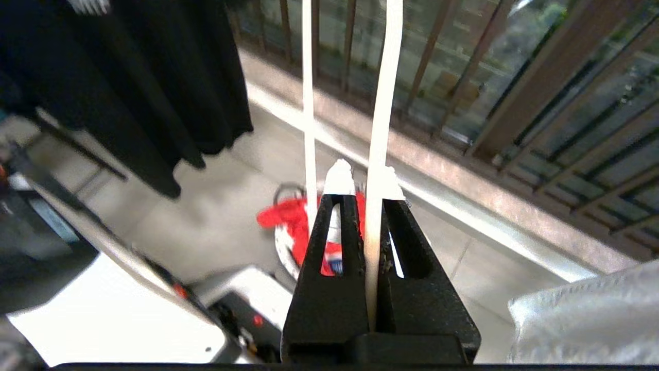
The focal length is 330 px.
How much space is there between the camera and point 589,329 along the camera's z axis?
2.004ft

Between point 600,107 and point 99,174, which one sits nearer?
point 600,107

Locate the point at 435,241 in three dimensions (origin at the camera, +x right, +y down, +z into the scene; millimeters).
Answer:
(410, 226, 1320)

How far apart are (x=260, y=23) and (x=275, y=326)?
1.053 m

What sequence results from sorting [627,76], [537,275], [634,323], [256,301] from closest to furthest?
1. [634,323]
2. [627,76]
3. [256,301]
4. [537,275]

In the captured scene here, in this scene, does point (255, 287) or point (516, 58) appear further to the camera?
point (255, 287)

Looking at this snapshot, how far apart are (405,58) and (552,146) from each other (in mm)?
490

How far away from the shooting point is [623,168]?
87.9 cm

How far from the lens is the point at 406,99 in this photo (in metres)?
1.147

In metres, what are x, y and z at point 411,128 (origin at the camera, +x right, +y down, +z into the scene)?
(0.284, -0.198, 1.192)

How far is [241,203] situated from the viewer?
4.627ft

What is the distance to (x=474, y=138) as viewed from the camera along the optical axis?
1.116m

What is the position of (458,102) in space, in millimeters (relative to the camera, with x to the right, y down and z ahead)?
(388, -249, 1026)

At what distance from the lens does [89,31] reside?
53.5 cm

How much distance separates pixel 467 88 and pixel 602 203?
1.716 ft

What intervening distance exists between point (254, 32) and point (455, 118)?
2.696ft

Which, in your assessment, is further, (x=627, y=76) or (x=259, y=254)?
(x=259, y=254)

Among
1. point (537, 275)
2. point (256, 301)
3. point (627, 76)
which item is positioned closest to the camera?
point (627, 76)

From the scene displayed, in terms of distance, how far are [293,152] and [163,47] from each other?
2.817 feet

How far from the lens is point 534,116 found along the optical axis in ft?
2.971

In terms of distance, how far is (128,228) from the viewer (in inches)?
54.95

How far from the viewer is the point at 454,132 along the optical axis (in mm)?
1155

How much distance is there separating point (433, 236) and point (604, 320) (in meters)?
0.742
